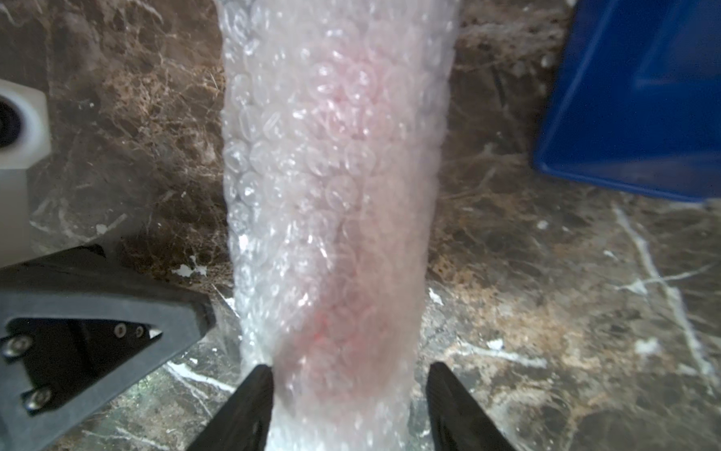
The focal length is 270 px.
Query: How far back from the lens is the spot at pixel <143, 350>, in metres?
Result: 0.106
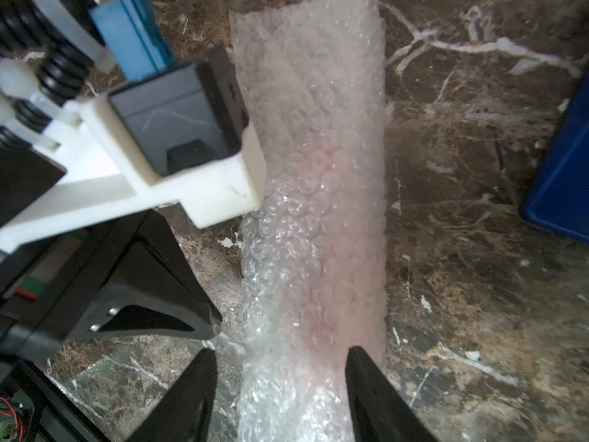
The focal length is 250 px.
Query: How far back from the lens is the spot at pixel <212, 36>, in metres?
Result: 0.208
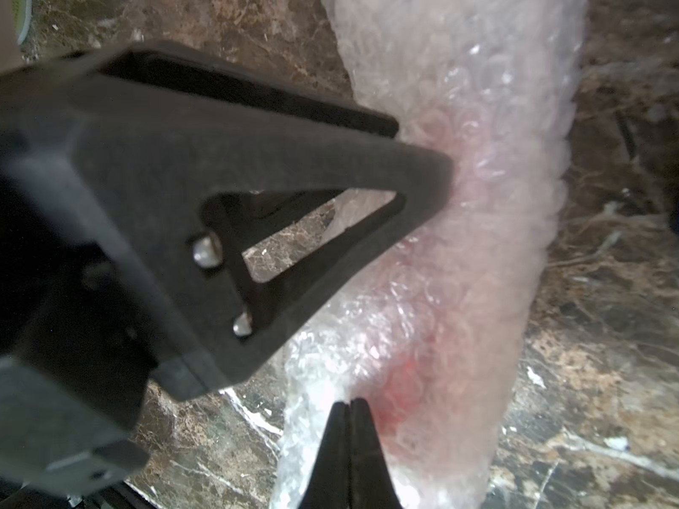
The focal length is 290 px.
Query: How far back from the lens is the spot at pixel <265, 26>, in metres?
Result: 0.148
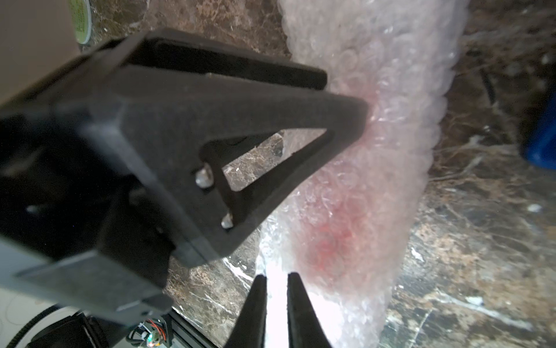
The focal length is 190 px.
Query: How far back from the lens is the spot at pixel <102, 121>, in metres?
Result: 0.038
